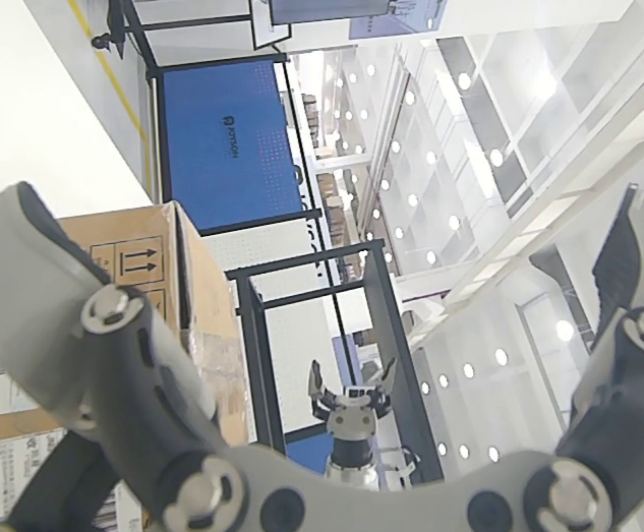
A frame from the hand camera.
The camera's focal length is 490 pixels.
I want to know how far the point at (327, 153) is from the point at (598, 415). (in cm)
Answer:
607 cm
Compare the depth of the point at (522, 122) and the point at (221, 41). Which is farther?
Answer:
The point at (522, 122)
Give an estimate of the distance between the point at (395, 162) and the point at (176, 400). (in cm)
Answer:
640 cm
